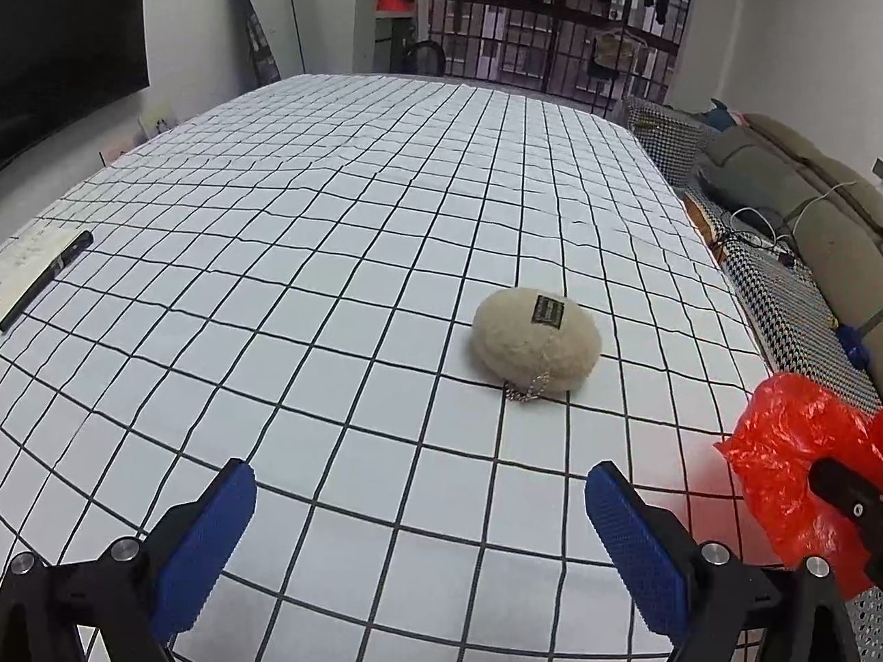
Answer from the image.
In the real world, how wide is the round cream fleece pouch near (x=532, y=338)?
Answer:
7.1 centimeters
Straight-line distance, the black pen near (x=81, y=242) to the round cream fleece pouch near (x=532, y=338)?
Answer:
41.8 centimeters
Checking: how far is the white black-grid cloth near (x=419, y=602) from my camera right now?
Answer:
15.3 centimeters
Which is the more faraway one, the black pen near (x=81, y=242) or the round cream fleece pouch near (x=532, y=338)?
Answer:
the black pen
